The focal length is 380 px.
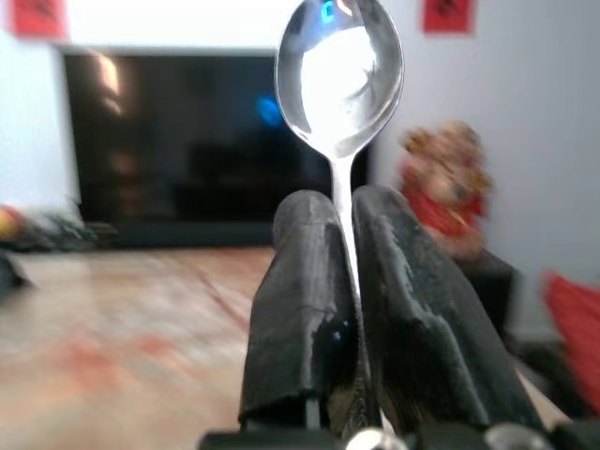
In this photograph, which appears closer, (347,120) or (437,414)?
(437,414)

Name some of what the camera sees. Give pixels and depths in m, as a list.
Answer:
- spoon (338, 75): 0.111 m

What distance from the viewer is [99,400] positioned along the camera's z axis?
1.219 feet

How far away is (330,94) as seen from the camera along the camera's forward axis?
113mm

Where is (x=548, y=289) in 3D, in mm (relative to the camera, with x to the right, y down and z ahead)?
(573, 149, 854)

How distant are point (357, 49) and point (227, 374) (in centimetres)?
38.3

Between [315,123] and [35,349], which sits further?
[35,349]

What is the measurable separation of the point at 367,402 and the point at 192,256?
2.598ft

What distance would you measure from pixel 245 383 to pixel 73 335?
52.4cm

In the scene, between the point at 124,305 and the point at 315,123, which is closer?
the point at 315,123

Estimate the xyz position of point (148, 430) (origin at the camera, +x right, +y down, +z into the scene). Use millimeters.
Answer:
(-132, 184, 334)

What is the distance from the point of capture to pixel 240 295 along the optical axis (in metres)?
0.610

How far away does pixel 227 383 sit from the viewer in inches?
15.59

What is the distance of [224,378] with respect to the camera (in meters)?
0.406

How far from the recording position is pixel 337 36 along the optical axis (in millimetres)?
111

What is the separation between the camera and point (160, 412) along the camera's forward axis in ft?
1.171

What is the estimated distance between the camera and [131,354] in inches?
17.61
